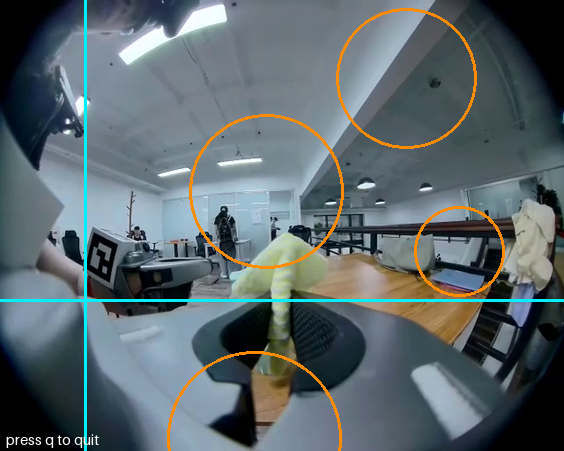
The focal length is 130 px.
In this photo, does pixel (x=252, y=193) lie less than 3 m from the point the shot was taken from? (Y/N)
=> N
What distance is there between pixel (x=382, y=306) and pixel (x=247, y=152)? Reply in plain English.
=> It comes to 4.79 m.
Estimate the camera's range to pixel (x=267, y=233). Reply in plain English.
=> That's 4.41 m.
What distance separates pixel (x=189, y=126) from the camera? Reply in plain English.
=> Close to 2.53 m.
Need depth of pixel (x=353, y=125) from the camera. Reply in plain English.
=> Somewhere near 1.22 m.
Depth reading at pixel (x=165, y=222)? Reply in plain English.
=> It's 4.17 m away.
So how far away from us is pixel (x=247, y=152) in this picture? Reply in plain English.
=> It's roughly 4.03 m from the lens.
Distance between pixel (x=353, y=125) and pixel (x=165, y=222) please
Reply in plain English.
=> Around 6.14 m, point to point.
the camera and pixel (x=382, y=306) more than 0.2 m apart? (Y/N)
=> Y
